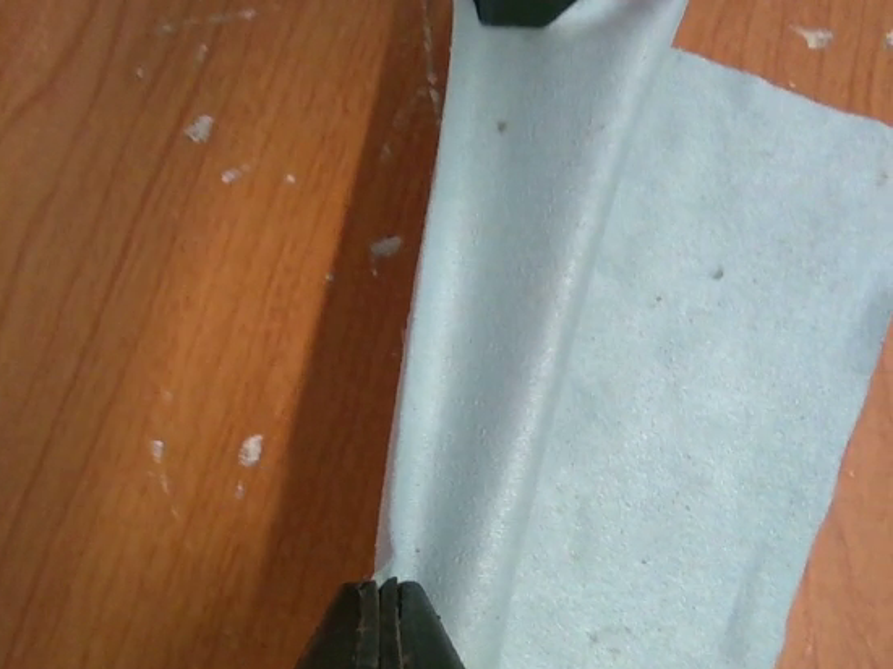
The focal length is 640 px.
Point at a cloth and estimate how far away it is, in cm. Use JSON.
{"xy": [653, 292], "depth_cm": 12.7}
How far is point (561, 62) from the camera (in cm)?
13.2
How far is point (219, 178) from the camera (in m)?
0.130
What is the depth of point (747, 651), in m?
0.118
